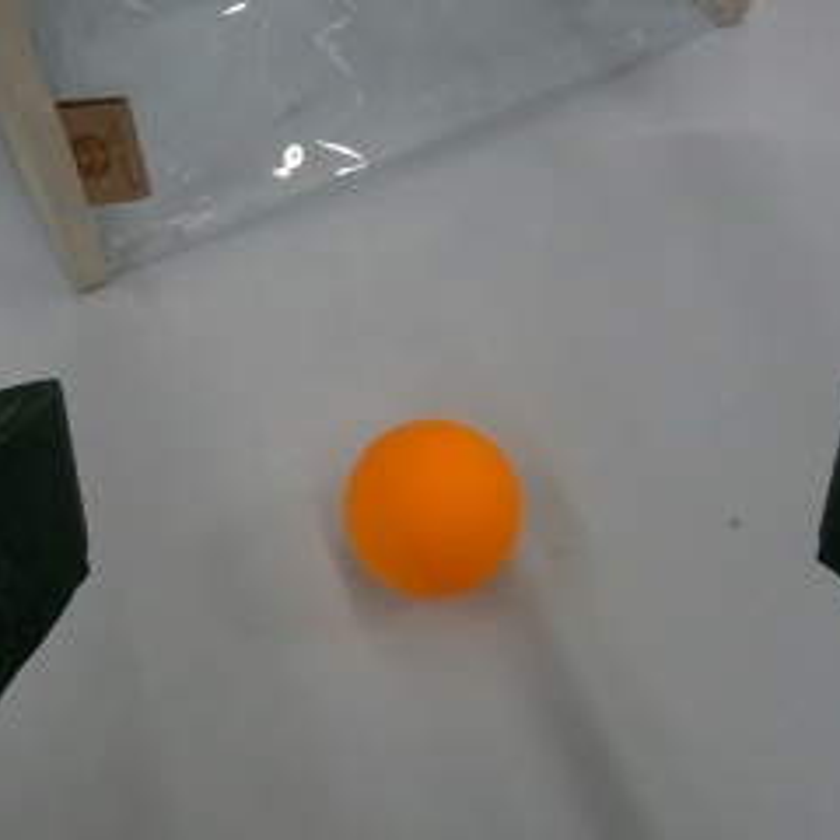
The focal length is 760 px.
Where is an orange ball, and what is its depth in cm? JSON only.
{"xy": [432, 484], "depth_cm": 15.7}
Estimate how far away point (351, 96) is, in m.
0.26
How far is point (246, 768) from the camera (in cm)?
16.9
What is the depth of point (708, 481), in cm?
19.4
